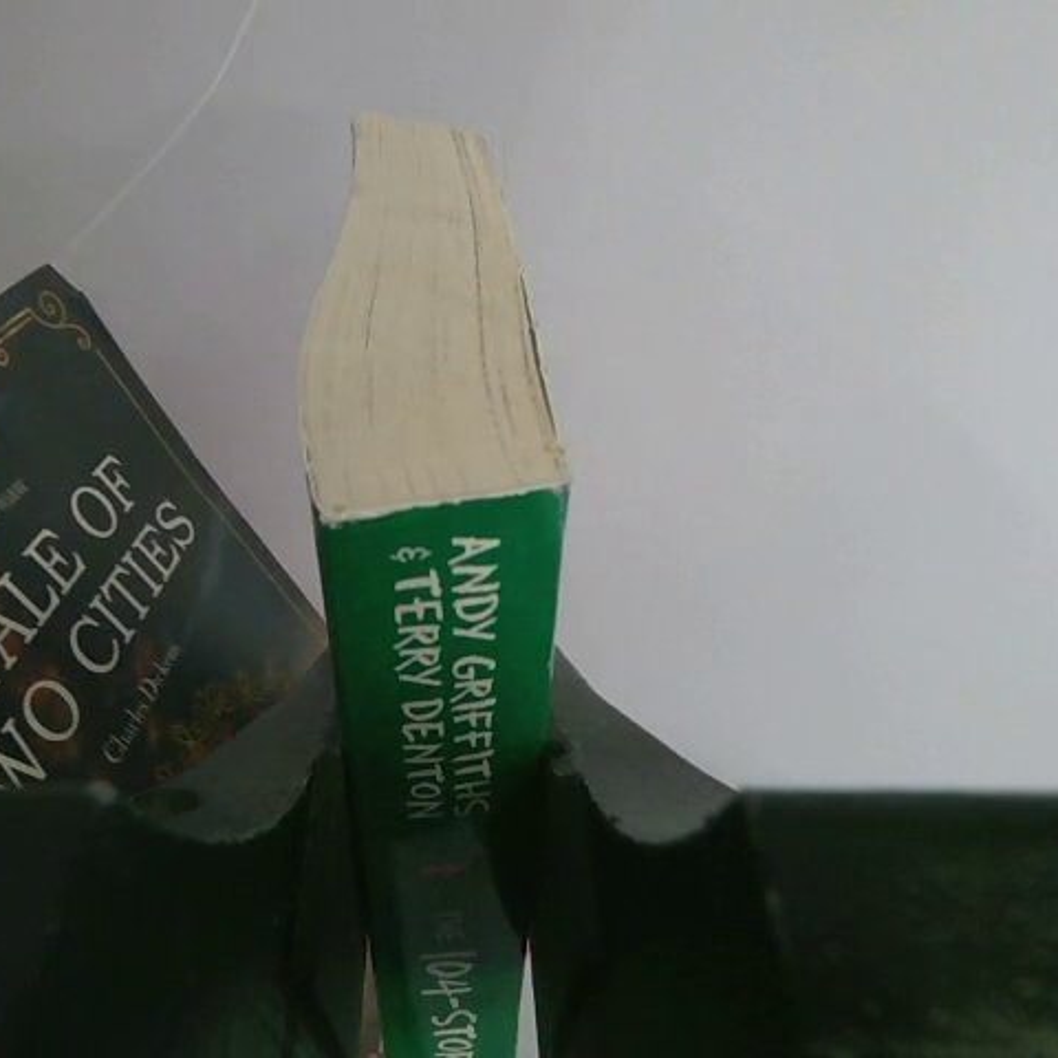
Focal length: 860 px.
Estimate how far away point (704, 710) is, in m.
0.427
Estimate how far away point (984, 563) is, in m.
0.375
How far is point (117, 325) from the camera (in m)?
0.346
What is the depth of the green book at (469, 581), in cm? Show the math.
Real size ≈ 2.1 cm
Opposite edges: (324, 600), (558, 570)
Apparent size = √((558 − 324)² + (600 − 570)²) = 236 px
Depth = focal length × real size / apparent size = 860 × 2.1 / 236 = 7.7 cm
